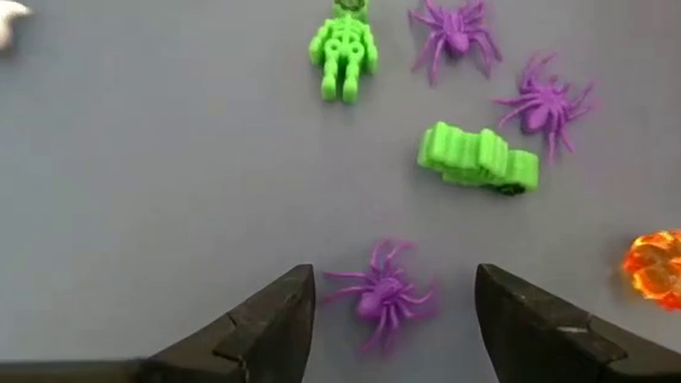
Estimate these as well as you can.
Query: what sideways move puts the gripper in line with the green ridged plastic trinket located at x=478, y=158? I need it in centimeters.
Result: 2.0 centimeters to the right
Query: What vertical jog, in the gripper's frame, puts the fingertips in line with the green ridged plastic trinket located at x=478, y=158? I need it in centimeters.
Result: 3.4 centimeters up
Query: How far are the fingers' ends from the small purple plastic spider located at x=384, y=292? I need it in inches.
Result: 0.2 inches
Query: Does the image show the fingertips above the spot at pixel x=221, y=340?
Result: yes
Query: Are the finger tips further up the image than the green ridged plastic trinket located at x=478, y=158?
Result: no
